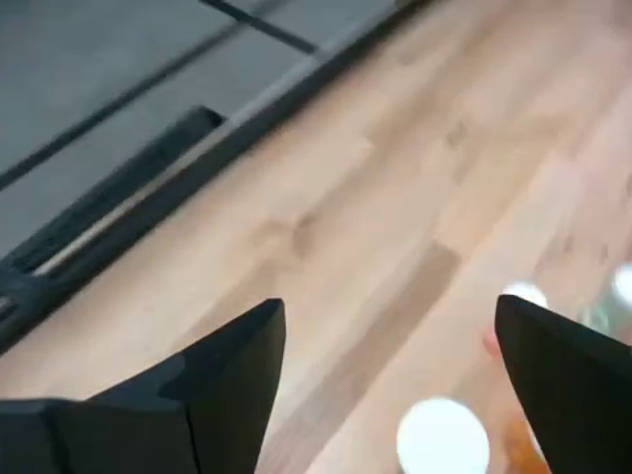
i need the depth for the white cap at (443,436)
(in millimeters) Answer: approx. 206 millimeters
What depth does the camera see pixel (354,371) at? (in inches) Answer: approx. 11.6 inches
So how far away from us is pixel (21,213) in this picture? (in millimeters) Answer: approx. 1601 millimeters
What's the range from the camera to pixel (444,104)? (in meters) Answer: approx. 0.428 meters
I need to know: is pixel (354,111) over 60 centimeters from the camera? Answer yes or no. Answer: no
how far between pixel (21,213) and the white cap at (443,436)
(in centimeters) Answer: approx. 179.4 centimeters
